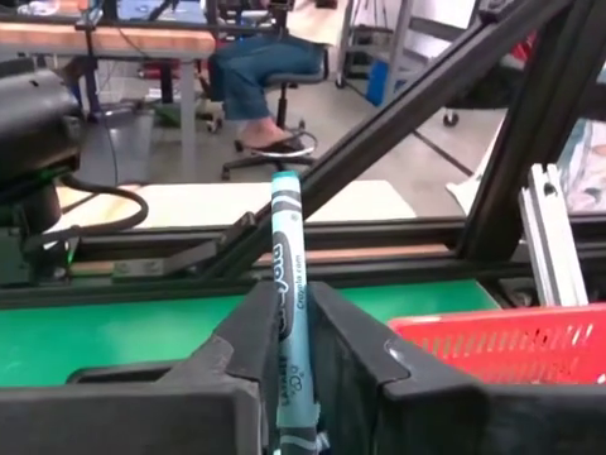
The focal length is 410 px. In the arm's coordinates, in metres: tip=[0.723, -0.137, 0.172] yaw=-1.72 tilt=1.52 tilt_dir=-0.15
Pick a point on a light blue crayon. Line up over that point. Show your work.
Light blue crayon: at (284, 291)
Spot straight below the gripper: (292, 302)
Gap right in the picture ≈ -0.003 m
Gap up in the picture ≈ -0.007 m (as if seen from straight overhead; perspective puts the point's pixel above the landing spot)
Picture right, in the arm's axes = (cos(yaw), sin(yaw)) = (cos(-1.72), sin(-1.72)) = (-0.149, -0.989)
Picture up, in the arm's axes = (-sin(yaw), cos(yaw)) = (0.989, -0.149)
Move = gap right · picture right + gap up · picture up = -0.003 · (-0.149, -0.989) + (-0.007) · (0.989, -0.149) = (-0.006, 0.004) m
Target = tip + move = (0.723, -0.137) + (-0.006, 0.004) = (0.717, -0.133) m
Distance to move = √((-0.006)² + 0.004²) = 0.007 m
Lined up to begin with (within 0.02 m)? 0.007 < 0.02, so yes
